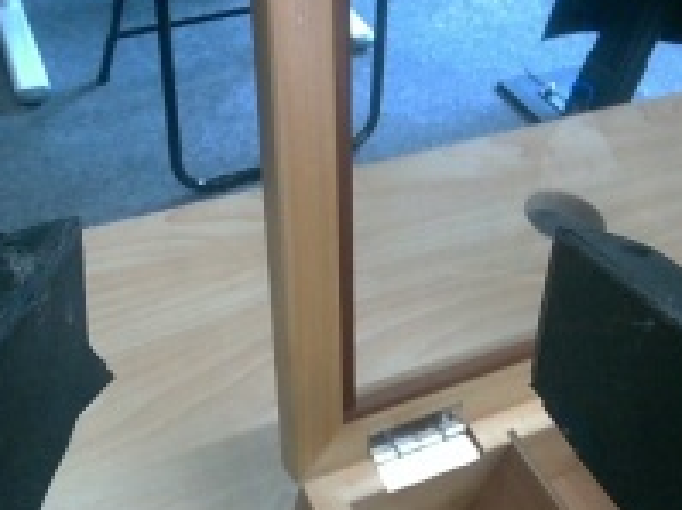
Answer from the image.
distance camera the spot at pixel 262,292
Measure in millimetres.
398 millimeters.
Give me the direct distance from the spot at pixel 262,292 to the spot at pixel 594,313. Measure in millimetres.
313 millimeters.
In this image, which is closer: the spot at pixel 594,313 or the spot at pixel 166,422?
The spot at pixel 594,313.
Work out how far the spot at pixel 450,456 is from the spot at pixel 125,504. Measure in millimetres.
139 millimeters.
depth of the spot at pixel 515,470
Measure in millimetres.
277 millimeters.
